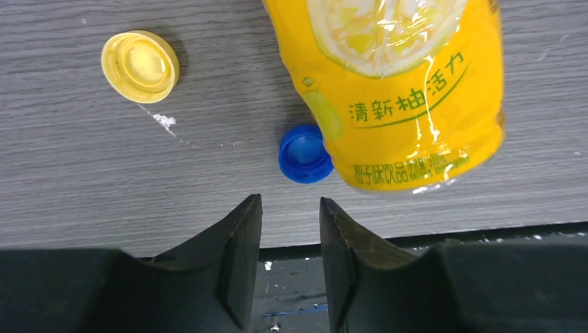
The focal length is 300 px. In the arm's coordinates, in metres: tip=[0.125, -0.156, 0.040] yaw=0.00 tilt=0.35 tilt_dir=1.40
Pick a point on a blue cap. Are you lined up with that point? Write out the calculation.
Blue cap: at (305, 162)
Going straight down, the gripper lands at: (284, 171)
Gap right in the image ≈ 0.011 m
Gap up in the image ≈ 0.009 m
Image right, in the arm's axes = (cos(yaw), sin(yaw)) = (cos(0.00), sin(0.00)) = (1.000, 0.000)
Image up, in the arm's axes = (-sin(yaw), cos(yaw)) = (0.000, 1.000)
Move = gap right * image right + gap up * image up = 0.011 * (1.000, 0.000) + 0.009 * (0.000, 1.000) = (0.011, 0.009) m
Target = tip + move = (0.125, -0.156) + (0.011, 0.009) = (0.136, -0.147) m
Distance to move = sqrt(0.011^2 + 0.009^2) = 0.014 m
Lined up (within 0.02 m)? 0.014 < 0.02, so yes
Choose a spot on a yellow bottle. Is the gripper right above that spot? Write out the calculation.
Yellow bottle: at (392, 62)
Going straight down, the gripper lands at: (284, 171)
Gap right in the image ≈ 0.029 m
Gap up in the image ≈ 0.073 m
Image right, in the arm's axes = (cos(yaw), sin(yaw)) = (cos(0.00), sin(0.00)) = (1.000, 0.000)
Image up, in the arm's axes = (-sin(yaw), cos(yaw)) = (0.000, 1.000)
Move = gap right * image right + gap up * image up = 0.029 * (1.000, 0.000) + 0.073 * (0.000, 1.000) = (0.029, 0.073) m
Target = tip + move = (0.125, -0.156) + (0.029, 0.073) = (0.154, -0.083) m
Distance to move = sqrt(0.029^2 + 0.073^2) = 0.079 m
Lined up (within 0.02 m)? 0.079 >= 0.02, so no
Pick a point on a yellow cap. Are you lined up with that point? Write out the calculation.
Yellow cap: at (139, 59)
Going straight down, the gripper lands at: (284, 171)
Gap right in the image ≈ -0.066 m
Gap up in the image ≈ 0.065 m
Image right, in the arm's axes = (cos(yaw), sin(yaw)) = (cos(0.00), sin(0.00)) = (1.000, 0.000)
Image up, in the arm's axes = (-sin(yaw), cos(yaw)) = (0.000, 1.000)
Move = gap right * image right + gap up * image up = -0.066 * (1.000, 0.000) + 0.065 * (0.000, 1.000) = (-0.066, 0.065) m
Target = tip + move = (0.125, -0.156) + (-0.066, 0.065) = (0.059, -0.091) m
Distance to move = sqrt((-0.066)^2 + 0.065^2) = 0.093 m
Lined up (within 0.02 m)? 0.093 >= 0.02, so no
